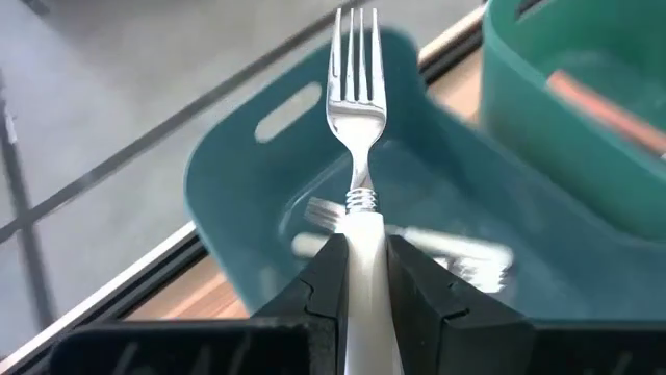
Prompt: Is it the surface at (457, 36) or the surface at (511, 234) that's closer to the camera?
Response: the surface at (511, 234)

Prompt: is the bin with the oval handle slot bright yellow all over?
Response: No, it's dark teal.

Prompt: whether the fork at (356, 116) is farther from the viewer than the blue bin at (240, 198)
Response: nope

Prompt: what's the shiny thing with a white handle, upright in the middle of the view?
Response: It's a metal fork with a white handle.

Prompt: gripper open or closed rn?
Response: It's closed on the handle of a utensil.

Prompt: Depth reading at the surface at (110, 93)?
Response: approx. 67.4 inches

